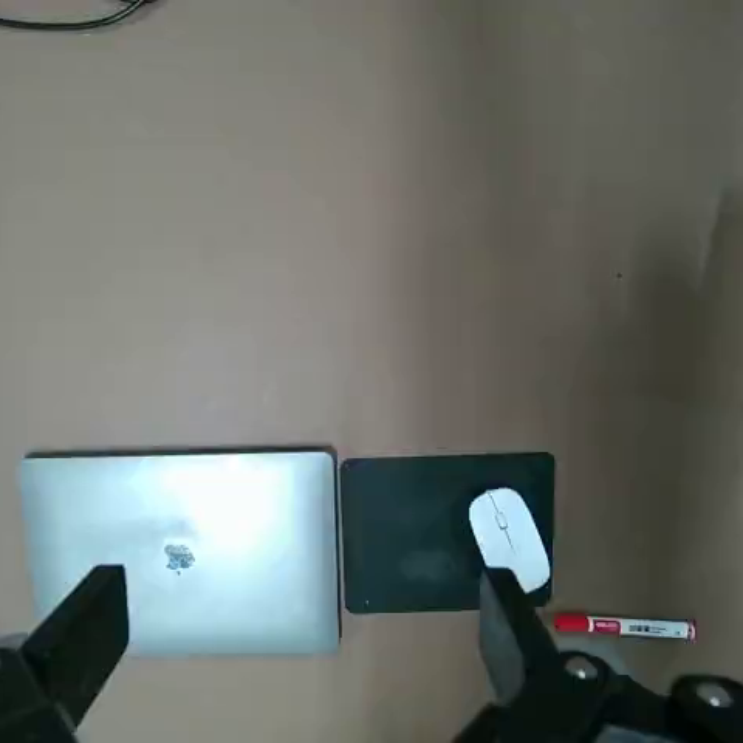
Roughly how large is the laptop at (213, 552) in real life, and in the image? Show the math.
Real span ≈ 30.4 cm
Edges: (29, 555), (335, 551)
Span in the image = sqrt((335 - 29)^2 + (555 - 551)^2) = 306 px
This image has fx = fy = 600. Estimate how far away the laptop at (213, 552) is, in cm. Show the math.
Depth = focal length * real span / span in the image = 600 * 30.4 / 306 = 59.6 cm
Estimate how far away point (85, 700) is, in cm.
11.8
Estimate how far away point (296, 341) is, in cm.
56.6
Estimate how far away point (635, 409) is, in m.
0.576
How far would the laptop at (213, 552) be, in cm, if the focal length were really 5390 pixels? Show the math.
Depth = focal length * real span / span in the image = 5390 * 30.4 / 306 = 535.5 cm
